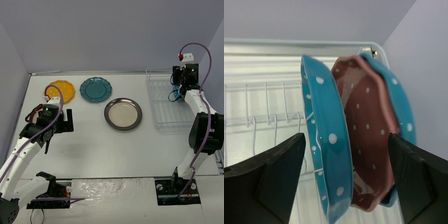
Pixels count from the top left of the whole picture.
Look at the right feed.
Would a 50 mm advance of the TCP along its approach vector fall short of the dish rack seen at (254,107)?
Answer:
Yep
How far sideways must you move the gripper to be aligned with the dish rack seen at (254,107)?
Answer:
Left: 15.9 cm
